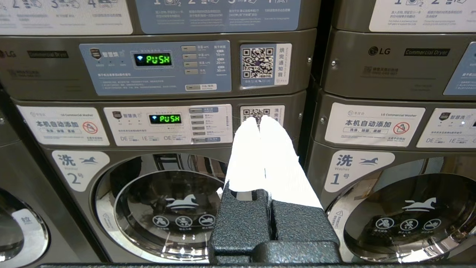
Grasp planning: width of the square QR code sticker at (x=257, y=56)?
around 65 mm
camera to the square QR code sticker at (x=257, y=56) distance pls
around 476 mm
